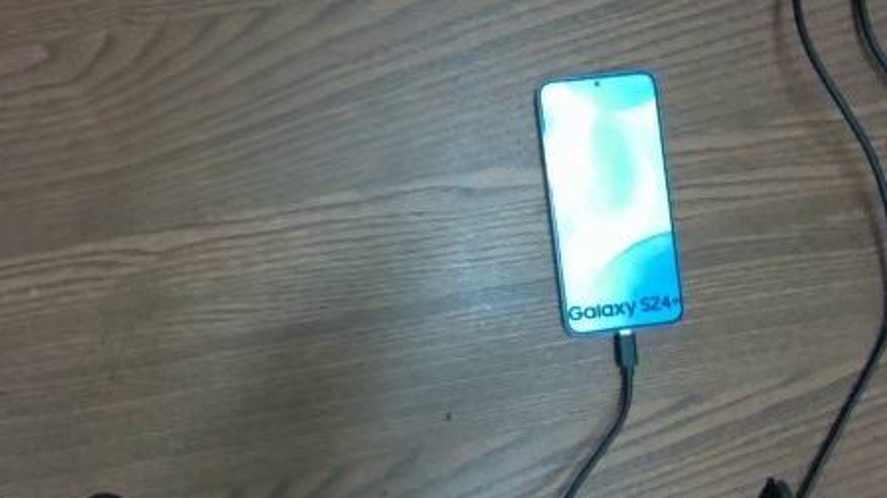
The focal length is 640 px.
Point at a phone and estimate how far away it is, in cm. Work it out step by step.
Location: (597, 107)
Edges: (594, 76), (625, 329)
Size in pixels = √((625 - 594)² + (329 - 76)²) = 255 px
Physical size ≈ 15.8 cm
Distance = focal length · physical size / size in pixels = 640 · 15.8 / 255 = 39.7 cm
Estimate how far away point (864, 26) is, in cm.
41.4
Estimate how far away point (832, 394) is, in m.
0.416
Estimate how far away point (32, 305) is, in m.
0.382
